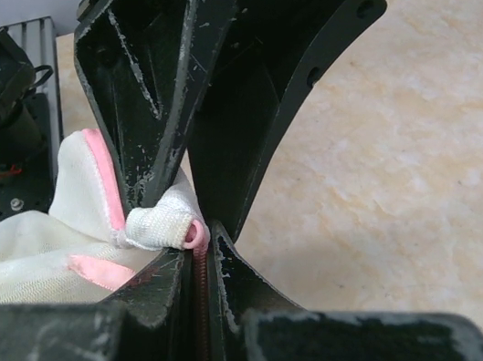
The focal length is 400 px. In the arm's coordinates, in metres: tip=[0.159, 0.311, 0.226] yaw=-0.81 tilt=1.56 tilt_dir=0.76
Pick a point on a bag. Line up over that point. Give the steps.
Bag: pixel (23, 263)
Spot straight below the gripper: (202, 229)
Offset right in the image ~ -0.067 m
Offset up in the image ~ -0.012 m
Image right, in the arm's axes = (cos(yaw), sin(yaw)) = (cos(-0.81), sin(-0.81)) = (0.689, -0.724)
Image up, in the arm's axes = (-sin(yaw), cos(yaw)) = (0.724, 0.689)
Move = offset right * image right + offset up * image up = -0.067 * (0.689, -0.724) + (-0.012) * (0.724, 0.689) = (-0.055, 0.040) m
Goal = tip + move = (0.159, 0.311) + (-0.055, 0.040) = (0.104, 0.351) m
Length of the move = sqrt((-0.055)**2 + 0.040**2) = 0.068 m
Lined up before moving (within 0.02 m)? 0.068 >= 0.02, so no
